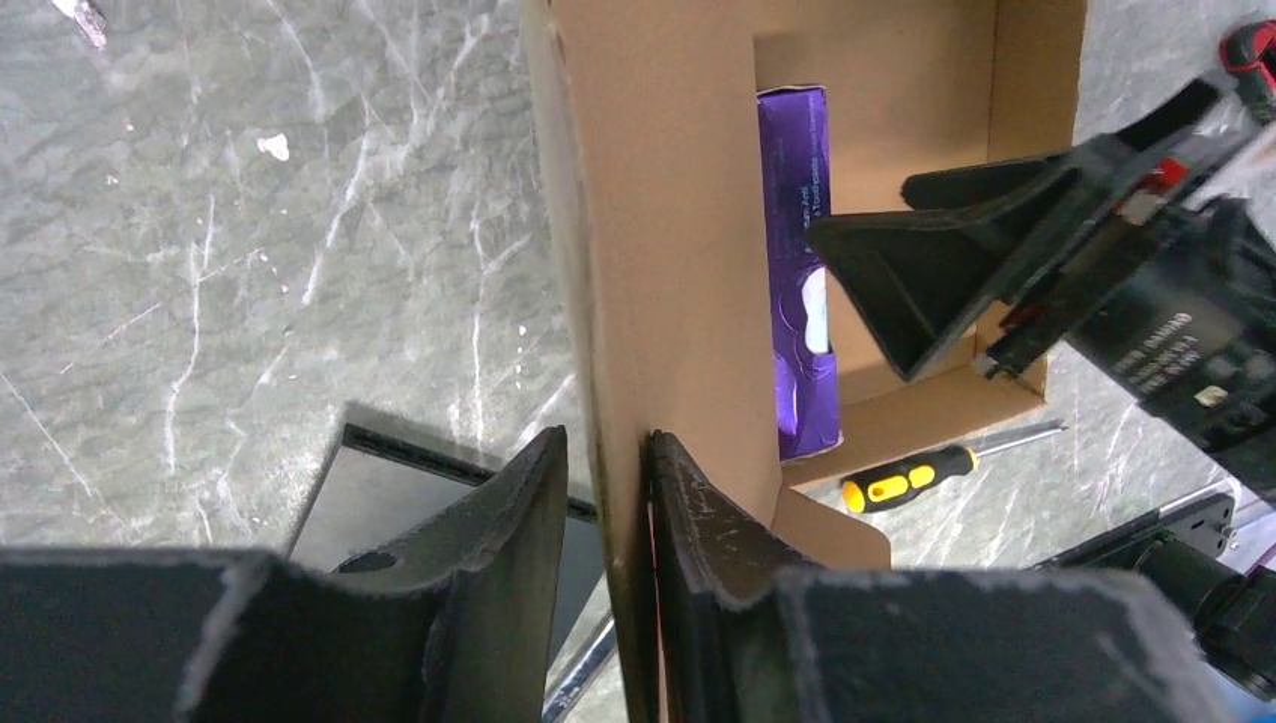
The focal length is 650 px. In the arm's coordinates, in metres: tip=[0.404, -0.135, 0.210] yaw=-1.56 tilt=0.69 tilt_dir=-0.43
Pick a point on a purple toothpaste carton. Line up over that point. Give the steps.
Purple toothpaste carton: at (790, 106)
Where the gripper would land: (497, 298)
Gap right in the image ~ 0.124 m
Gap up in the image ~ 0.091 m
Image right, in the arm's axes = (cos(yaw), sin(yaw)) = (cos(-1.56), sin(-1.56)) = (0.011, -1.000)
Image up, in the arm's axes = (-sin(yaw), cos(yaw)) = (1.000, 0.011)
Move = gap right * image right + gap up * image up = 0.124 * (0.011, -1.000) + 0.091 * (1.000, 0.011) = (0.092, -0.123) m
New position = tip + move = (0.404, -0.135) + (0.092, -0.123) = (0.496, -0.258) m
Length of the move = sqrt(0.092**2 + (-0.123)**2) = 0.154 m
Lined up already (within 0.02 m)? 0.154 >= 0.02, so no
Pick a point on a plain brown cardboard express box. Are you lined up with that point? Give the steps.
Plain brown cardboard express box: at (945, 74)
Where the gripper would land: (497, 298)
Gap right in the image ~ 0.249 m
Gap up in the image ~ 0.118 m
Image right, in the arm's axes = (cos(yaw), sin(yaw)) = (cos(-1.56), sin(-1.56)) = (0.011, -1.000)
Image up, in the arm's axes = (-sin(yaw), cos(yaw)) = (1.000, 0.011)
Move = gap right * image right + gap up * image up = 0.249 * (0.011, -1.000) + 0.118 * (1.000, 0.011) = (0.121, -0.248) m
New position = tip + move = (0.404, -0.135) + (0.121, -0.248) = (0.525, -0.383) m
Length of the move = sqrt(0.121**2 + (-0.248)**2) = 0.276 m
Lined up (within 0.02 m)? 0.276 >= 0.02, so no
